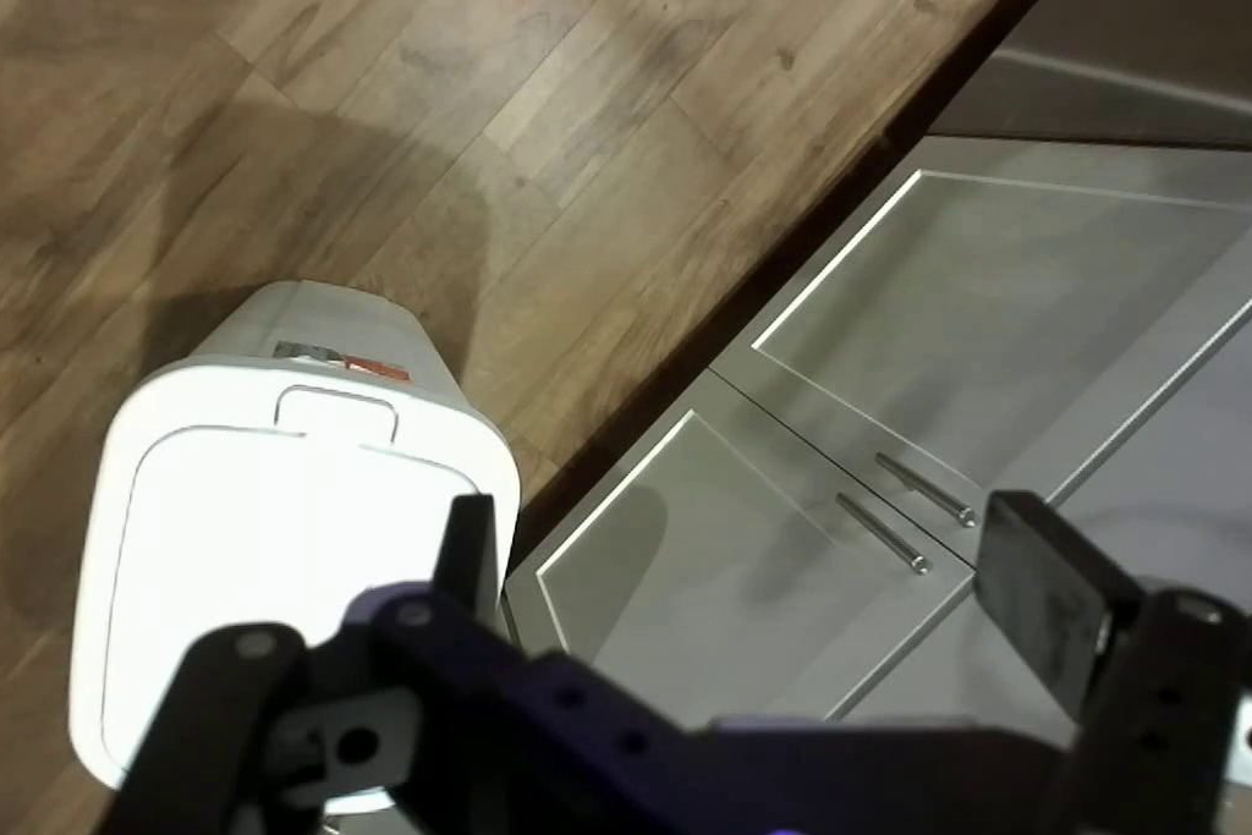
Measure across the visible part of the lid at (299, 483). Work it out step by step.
Real size ≈ 31.7 cm
Opposite edges: (77, 616), (438, 401)
Size in pixels = √((438 − 77)² + (616 − 401)²) = 420 px
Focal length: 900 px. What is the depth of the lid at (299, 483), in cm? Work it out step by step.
Depth = focal length × real size ÷ size in pixels = 900 × 31.7 ÷ 420 = 67.9 cm
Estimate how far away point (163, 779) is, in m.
0.09
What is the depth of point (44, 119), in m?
1.06
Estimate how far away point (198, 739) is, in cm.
9.1
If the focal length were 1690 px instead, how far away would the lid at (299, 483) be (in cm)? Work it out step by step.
Depth = focal length × real size ÷ size in pixels = 1690 × 31.7 ÷ 420 = 127.6 cm
